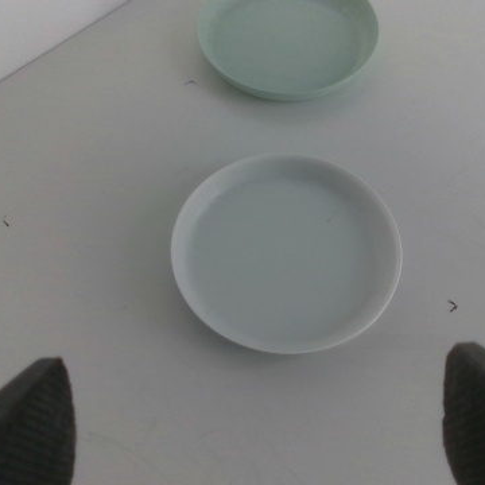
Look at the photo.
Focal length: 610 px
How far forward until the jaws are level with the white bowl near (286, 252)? To be level with the white bowl near (286, 252), the gripper must still advance 392 millimetres.
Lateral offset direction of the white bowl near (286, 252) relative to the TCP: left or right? The white bowl near (286, 252) lies to the gripper's right.
